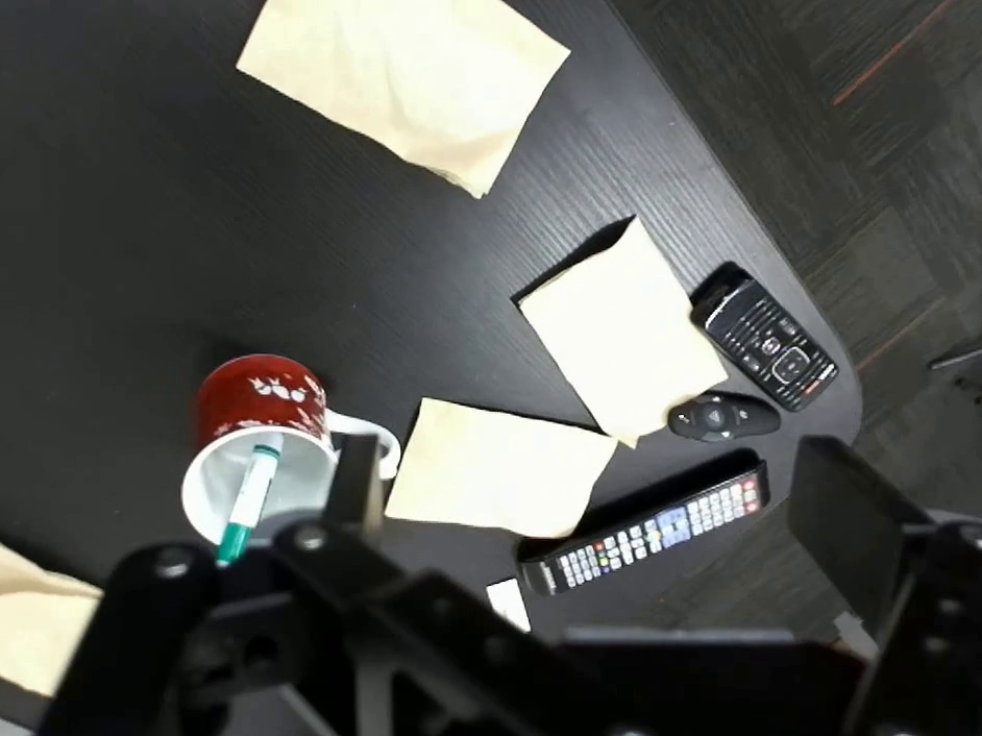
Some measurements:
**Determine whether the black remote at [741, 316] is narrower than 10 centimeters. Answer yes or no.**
Yes

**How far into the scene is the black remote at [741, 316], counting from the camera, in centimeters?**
Roughly 57.2 centimeters

